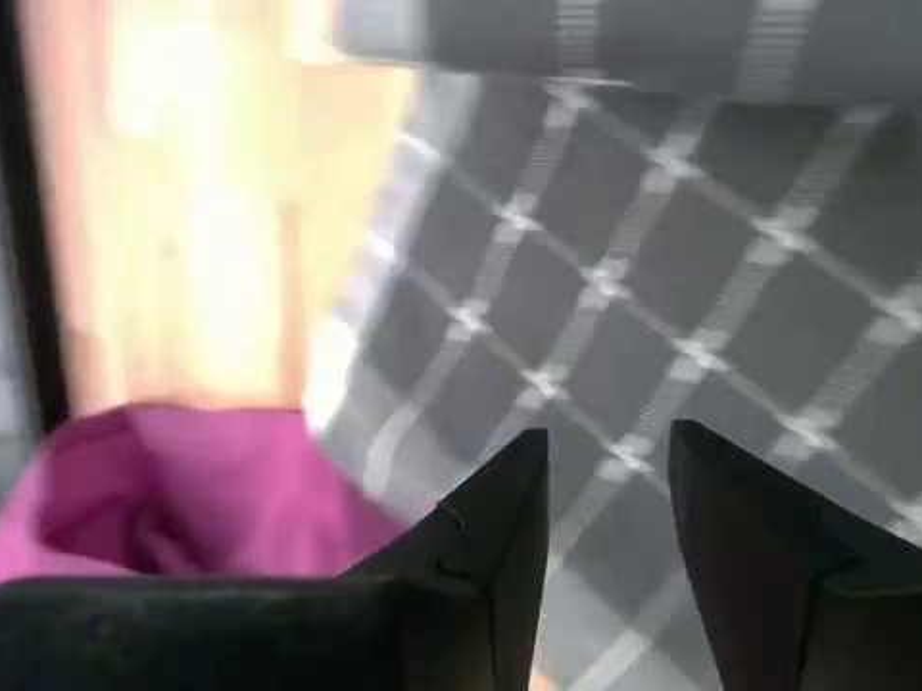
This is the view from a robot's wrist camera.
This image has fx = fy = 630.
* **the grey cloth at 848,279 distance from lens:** 0.14 metres
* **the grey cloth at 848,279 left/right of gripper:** right
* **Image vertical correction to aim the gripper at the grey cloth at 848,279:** up
